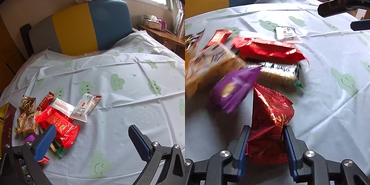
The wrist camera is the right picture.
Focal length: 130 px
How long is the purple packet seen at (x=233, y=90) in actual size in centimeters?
4.9
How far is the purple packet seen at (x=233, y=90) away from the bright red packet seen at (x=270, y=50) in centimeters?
8.6
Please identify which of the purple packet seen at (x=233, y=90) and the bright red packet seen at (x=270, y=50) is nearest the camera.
purple packet
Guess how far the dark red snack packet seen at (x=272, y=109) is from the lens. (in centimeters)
10.9
